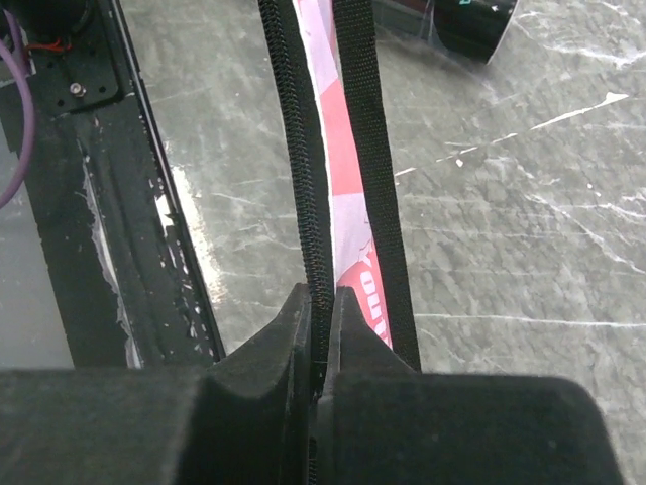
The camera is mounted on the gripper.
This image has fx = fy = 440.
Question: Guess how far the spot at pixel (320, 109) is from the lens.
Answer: 138mm

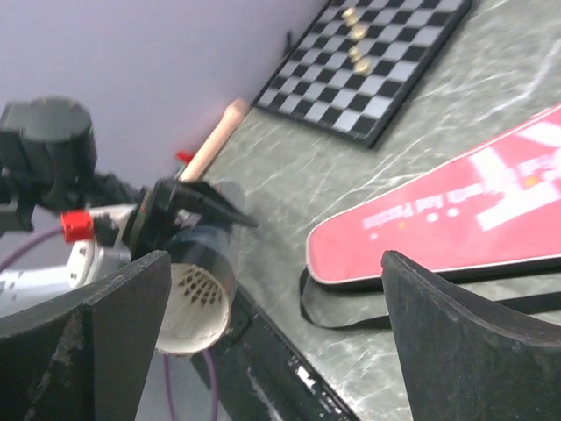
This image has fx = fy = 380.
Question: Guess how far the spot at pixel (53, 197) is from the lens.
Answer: 351mm

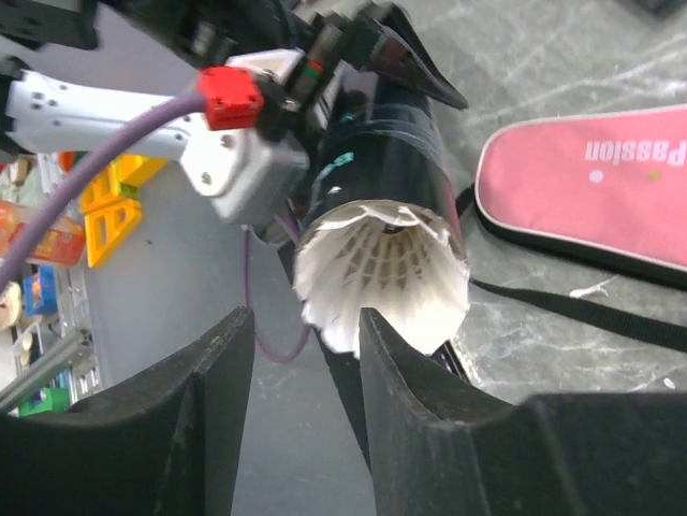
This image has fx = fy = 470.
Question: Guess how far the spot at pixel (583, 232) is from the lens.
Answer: 384mm

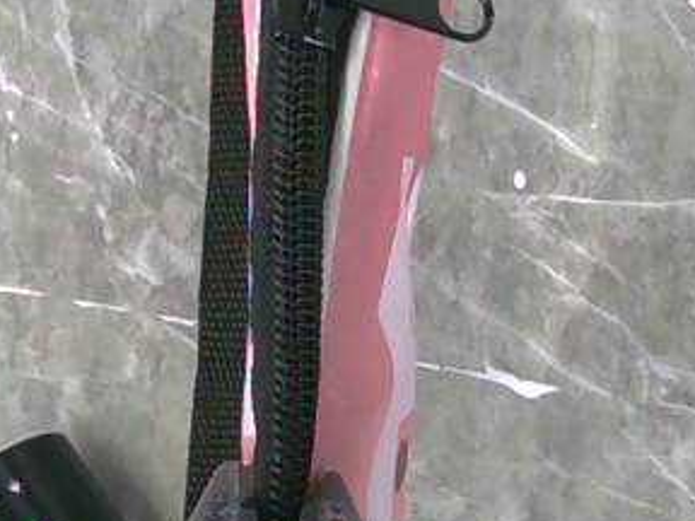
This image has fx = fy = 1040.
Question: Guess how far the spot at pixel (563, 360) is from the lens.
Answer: 429mm

